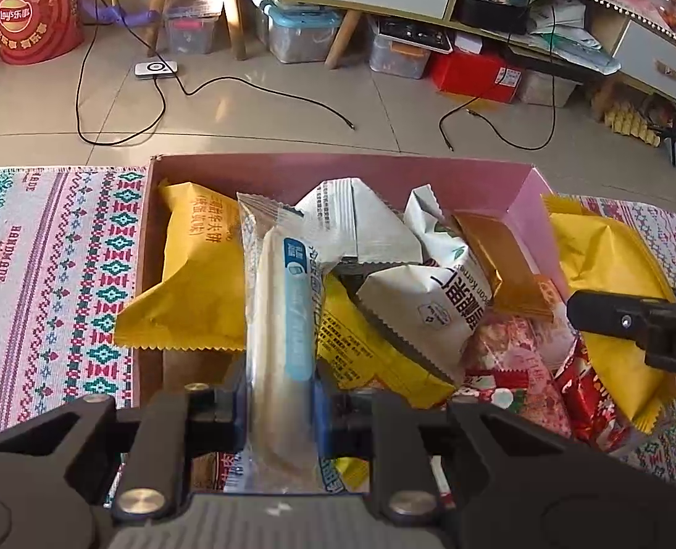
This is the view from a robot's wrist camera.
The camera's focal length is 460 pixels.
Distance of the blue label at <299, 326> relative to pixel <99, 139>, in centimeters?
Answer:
About 79.6 cm
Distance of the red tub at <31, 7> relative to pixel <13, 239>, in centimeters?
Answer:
About 97.0 cm
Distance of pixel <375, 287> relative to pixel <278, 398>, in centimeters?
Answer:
About 7.5 cm
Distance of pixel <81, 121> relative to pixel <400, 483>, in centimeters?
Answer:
About 93.5 cm
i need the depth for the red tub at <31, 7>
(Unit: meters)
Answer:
About 0.765 m
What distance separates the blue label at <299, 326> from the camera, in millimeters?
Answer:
About 142 mm
